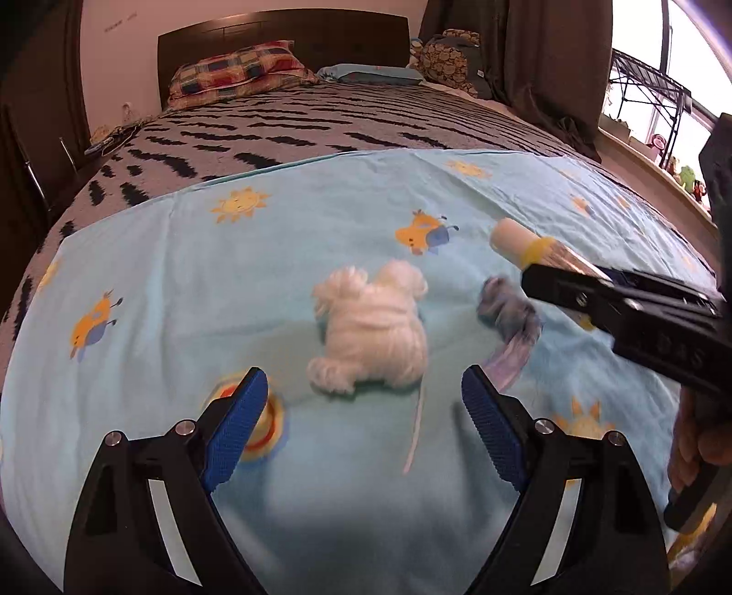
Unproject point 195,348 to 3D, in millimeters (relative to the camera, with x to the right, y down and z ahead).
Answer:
(-100, 31, 140)

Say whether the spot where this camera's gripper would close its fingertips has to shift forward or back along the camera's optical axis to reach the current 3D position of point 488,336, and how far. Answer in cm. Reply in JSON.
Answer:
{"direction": "forward", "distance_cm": 2.7}

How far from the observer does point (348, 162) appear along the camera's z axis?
320 mm

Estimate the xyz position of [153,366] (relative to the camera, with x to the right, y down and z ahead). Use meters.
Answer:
(-0.127, 0.042, 0.128)

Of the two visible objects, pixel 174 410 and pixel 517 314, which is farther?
pixel 517 314

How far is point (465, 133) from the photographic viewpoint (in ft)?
1.58

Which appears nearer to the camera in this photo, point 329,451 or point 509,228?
point 329,451

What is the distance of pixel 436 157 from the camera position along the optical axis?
0.35 meters

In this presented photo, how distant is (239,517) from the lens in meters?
0.08

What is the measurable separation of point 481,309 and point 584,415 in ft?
0.32

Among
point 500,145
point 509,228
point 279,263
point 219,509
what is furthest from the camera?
point 500,145

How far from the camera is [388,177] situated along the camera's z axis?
29.3cm

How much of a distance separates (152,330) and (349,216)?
180mm

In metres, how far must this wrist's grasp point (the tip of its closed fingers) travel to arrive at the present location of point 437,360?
0.04

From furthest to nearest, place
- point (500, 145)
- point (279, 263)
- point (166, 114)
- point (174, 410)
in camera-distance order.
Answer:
point (166, 114), point (500, 145), point (279, 263), point (174, 410)

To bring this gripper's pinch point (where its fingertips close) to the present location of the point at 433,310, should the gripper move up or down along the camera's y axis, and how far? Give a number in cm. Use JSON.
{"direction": "up", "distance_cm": 2.5}

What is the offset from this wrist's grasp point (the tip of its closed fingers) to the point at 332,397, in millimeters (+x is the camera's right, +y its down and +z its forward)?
(-16, 14, -2)

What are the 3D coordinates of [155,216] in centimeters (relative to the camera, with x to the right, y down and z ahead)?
(-23.4, -8.7, 23.8)

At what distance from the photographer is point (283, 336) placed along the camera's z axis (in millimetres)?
151

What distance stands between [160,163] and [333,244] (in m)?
0.45

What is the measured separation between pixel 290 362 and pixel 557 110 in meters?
1.37

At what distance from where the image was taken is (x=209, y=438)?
65 mm

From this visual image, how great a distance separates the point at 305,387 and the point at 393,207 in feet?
0.60

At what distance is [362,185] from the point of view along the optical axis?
0.28 metres

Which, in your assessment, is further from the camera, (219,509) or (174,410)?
(174,410)

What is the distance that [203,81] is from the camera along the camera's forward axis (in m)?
0.79
